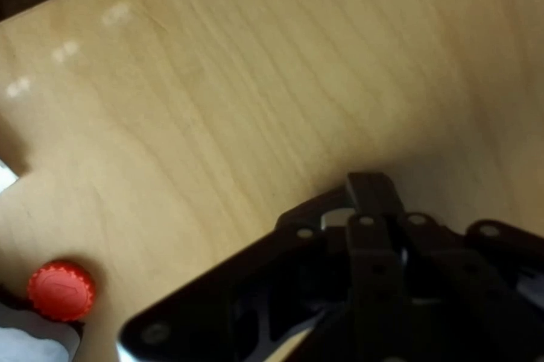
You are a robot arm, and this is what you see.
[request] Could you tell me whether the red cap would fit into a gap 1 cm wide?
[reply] no
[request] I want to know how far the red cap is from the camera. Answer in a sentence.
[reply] The photo places the red cap at a depth of 21.6 cm.
